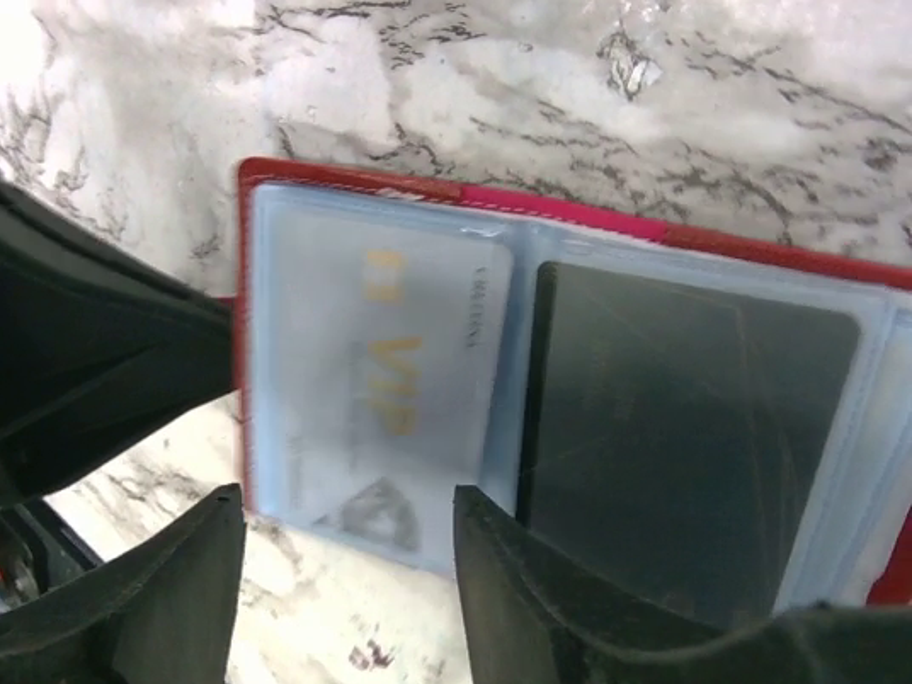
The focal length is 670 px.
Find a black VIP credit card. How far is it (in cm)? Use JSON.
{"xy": [683, 400], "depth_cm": 11.6}
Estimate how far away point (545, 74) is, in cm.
12.7
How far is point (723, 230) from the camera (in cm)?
11.5
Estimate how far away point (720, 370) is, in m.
0.110
